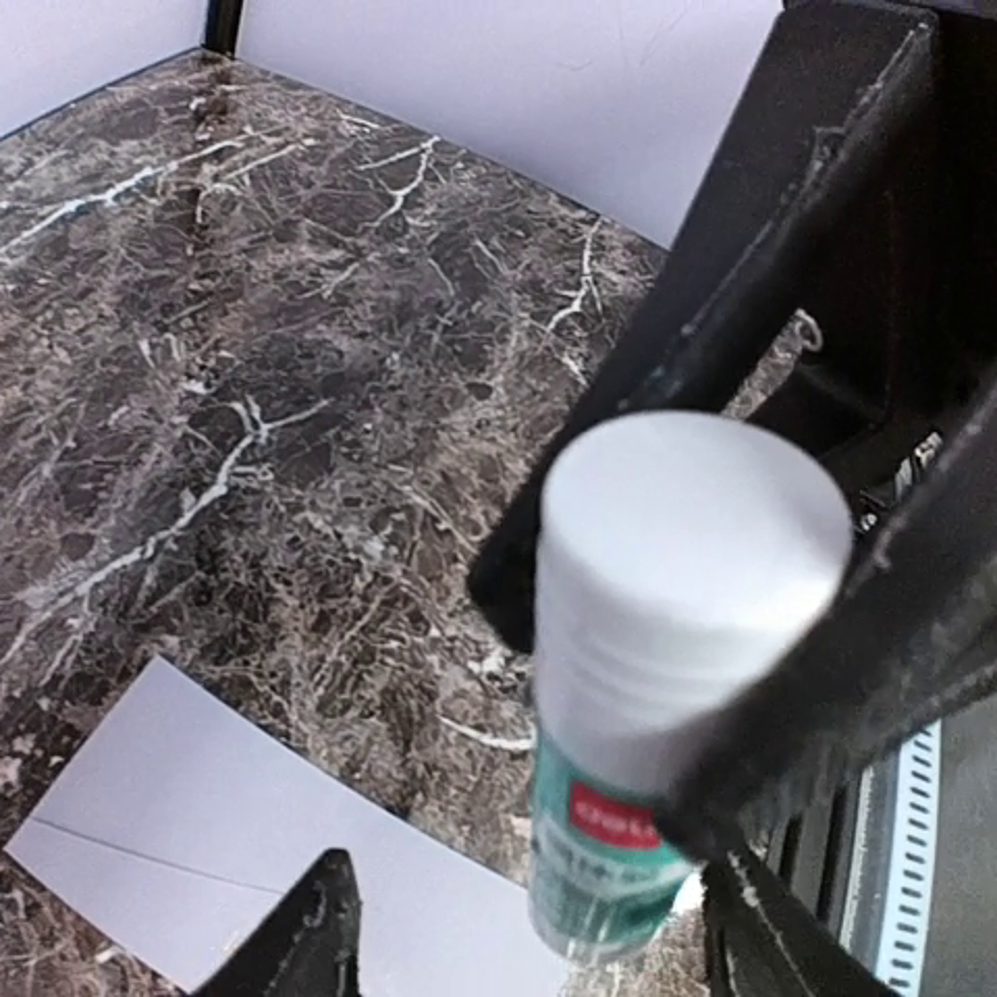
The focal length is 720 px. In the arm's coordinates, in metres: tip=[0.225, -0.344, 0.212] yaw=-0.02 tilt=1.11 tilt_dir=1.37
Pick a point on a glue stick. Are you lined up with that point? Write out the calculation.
Glue stick: pixel (694, 534)
Going straight down, the gripper lands at: (535, 880)
Error right in the picture ~ -0.013 m, after correcting for the viewing angle (in raw pixels, the point is right of the landing spot)
Error up in the picture ~ 0.013 m
Picture right, in the arm's axes = (cos(yaw), sin(yaw)) = (cos(-0.02), sin(-0.02)) = (1.000, -0.020)
Picture up, in the arm's axes = (-sin(yaw), cos(yaw)) = (0.020, 1.000)
Move = error right * picture right + error up * picture up = -0.013 * (1.000, -0.020) + 0.013 * (0.020, 1.000) = (-0.013, 0.013) m
Target = tip + move = (0.225, -0.344) + (-0.013, 0.013) = (0.212, -0.331) m
Distance to move = sqrt((-0.013)**2 + 0.013**2) = 0.018 m
Lined up (within 0.02 m)? 0.018 < 0.02, so yes
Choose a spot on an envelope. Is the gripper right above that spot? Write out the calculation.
Envelope: pixel (183, 819)
Going straight down, the gripper lands at: (535, 880)
Error right in the picture ~ -0.075 m
Error up in the picture ~ 0.036 m
Picture right, in the arm's axes = (cos(yaw), sin(yaw)) = (cos(-0.02), sin(-0.02)) = (1.000, -0.020)
Picture up, in the arm's axes = (-sin(yaw), cos(yaw)) = (0.020, 1.000)
Move = error right * picture right + error up * picture up = -0.075 * (1.000, -0.020) + 0.036 * (0.020, 1.000) = (-0.074, 0.037) m
Target = tip + move = (0.225, -0.344) + (-0.074, 0.037) = (0.151, -0.307) m
Distance to move = sqrt((-0.074)**2 + 0.037**2) = 0.083 m
Lined up (within 0.02 m)? 0.083 >= 0.02, so no
